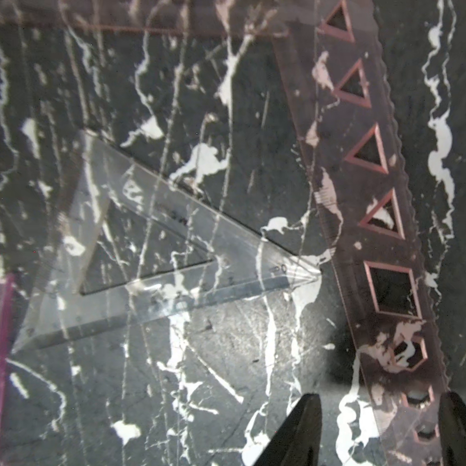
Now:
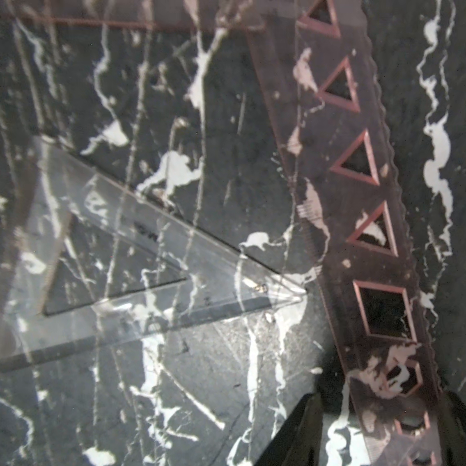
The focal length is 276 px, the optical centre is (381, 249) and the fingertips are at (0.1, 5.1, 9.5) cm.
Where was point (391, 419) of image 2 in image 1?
[398, 392]
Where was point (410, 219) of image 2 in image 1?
[416, 205]
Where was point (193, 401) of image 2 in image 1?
[215, 376]
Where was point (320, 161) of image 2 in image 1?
[335, 152]
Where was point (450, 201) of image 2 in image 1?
[452, 188]
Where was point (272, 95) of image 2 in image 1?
[293, 93]
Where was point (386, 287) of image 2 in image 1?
[394, 267]
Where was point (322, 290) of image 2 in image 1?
[336, 270]
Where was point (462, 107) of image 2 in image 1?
[463, 103]
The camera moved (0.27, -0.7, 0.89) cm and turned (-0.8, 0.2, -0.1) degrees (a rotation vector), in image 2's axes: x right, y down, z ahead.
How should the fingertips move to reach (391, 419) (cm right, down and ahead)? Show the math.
In image 1: (398, 392)
Lens distortion: small
Corrected for the turn = (398, 392) rotated by (0.8, -0.2, 0.1) degrees = (397, 387)
Disparity in y = 387 - 419 = -32 px
Pixels from centre = 387 - 249 = 138 px
Depth = (focal length * move down - pixels from centre * move ahead) / disparity = (276 * (-0.7) - 138 * 0.89) / (-32) = (-193.2 - 122.82) / (-32) = -316.02 / (-32) = 9.9 cm
Right of the camera ≈ 0.4 cm
Down from the camera ≈ 5.7 cm
From the fingertips = (right, down, depth) - fingertips = (0.4, 5.7, 9.9) - (0.1, 5.1, 9.5) = (0.3, 0.6, 0.4) cm
Is that point where the fingertips would close? yes
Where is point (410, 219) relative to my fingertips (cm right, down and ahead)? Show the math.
In image 1: (416, 205)
Lens distortion: small
Corrected for the turn = (416, 205) rotated by (0.8, -0.2, 0.1) degrees = (415, 201)
Disparity in y = 201 - 219 = -18 px
Pixels from centre = 201 - 249 = -48 px
Depth = (focal length * move down - pixels from centre * move ahead) / disparity = (276 * (-0.7) - (-48) * 0.89) / (-18) = (-193.2 - (-42.72)) / (-18) = -150.48 / (-18) = 8.4 cm
Right of the camera = (x - centre x) * depth / focal length = (410 - 381) * 8.4 / 276 = 0.9 cm
Down from the camera = (y - centre y) * depth / focal length = (219 - 249) * 8.4 / 276 = -0.9 cm
From the fingertips = (right, down, depth) - fingertips = (0.9, -0.9, 8.4) - (0.1, 5.1, 9.5) = (0.8, -6.0, -1.1) cm
Is that point where the fingertips would close? no
